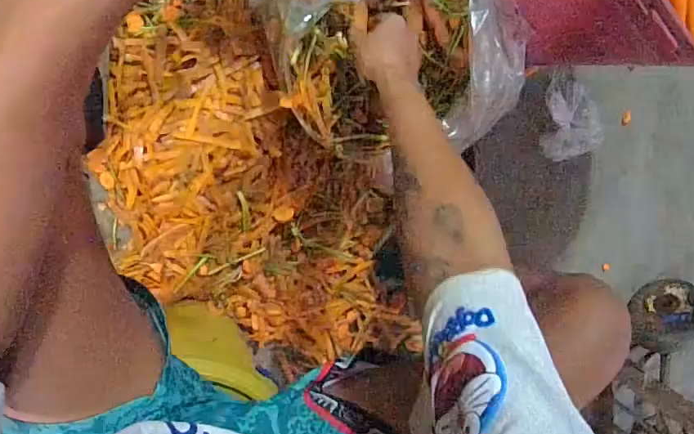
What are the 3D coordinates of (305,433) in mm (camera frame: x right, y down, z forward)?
(-31, 209, 455)

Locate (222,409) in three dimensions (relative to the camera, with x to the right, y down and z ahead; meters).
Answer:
(-0.113, 0.188, 0.453)

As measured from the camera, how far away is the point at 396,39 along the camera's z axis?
0.56 meters

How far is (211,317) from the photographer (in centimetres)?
78.2

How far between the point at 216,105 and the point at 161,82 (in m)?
0.10

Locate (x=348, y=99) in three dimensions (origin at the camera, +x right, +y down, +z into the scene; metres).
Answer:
(0.006, -0.158, 0.677)

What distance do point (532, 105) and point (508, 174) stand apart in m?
0.15

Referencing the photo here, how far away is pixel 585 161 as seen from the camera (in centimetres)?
104.8

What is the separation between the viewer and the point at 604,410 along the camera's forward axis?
1.28 m

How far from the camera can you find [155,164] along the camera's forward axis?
686 mm

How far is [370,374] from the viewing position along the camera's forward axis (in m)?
0.52

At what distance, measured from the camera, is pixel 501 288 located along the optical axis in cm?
34.2

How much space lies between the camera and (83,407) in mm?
320

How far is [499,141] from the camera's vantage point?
3.081 feet
